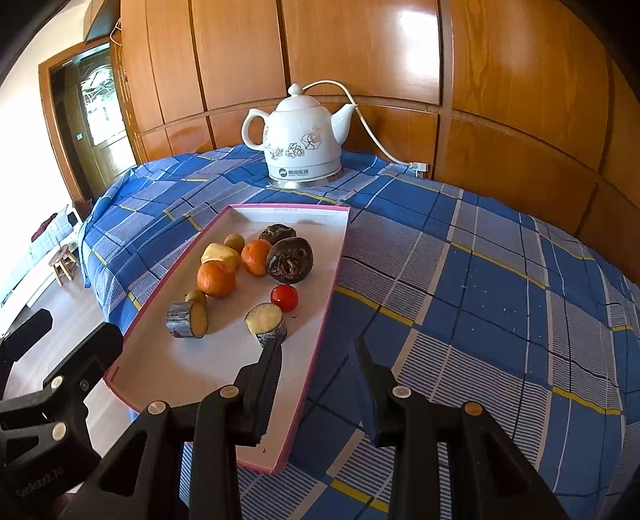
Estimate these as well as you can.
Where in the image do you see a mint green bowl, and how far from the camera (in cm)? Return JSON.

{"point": null, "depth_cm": null}

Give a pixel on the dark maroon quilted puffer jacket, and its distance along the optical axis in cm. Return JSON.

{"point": null, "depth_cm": null}

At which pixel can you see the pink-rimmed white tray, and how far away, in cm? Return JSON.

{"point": [192, 372], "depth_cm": 19.0}

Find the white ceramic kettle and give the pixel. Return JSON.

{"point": [302, 146]}

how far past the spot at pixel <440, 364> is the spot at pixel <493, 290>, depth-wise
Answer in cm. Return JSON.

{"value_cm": 5.3}

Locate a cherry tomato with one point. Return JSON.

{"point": [284, 297]}

